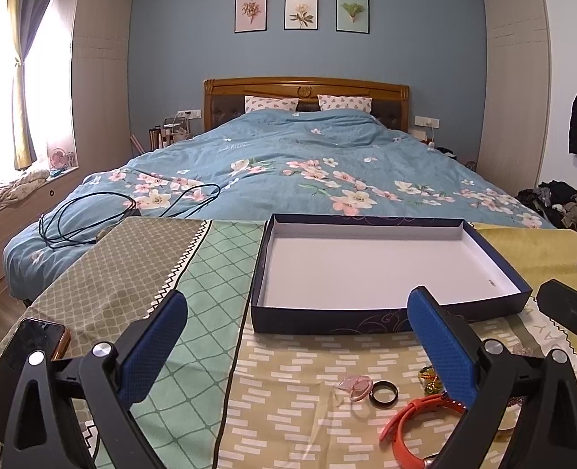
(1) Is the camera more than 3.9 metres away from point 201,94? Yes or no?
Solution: no
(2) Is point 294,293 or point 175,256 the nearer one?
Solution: point 294,293
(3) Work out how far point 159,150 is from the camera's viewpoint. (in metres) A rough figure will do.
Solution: 1.22 metres
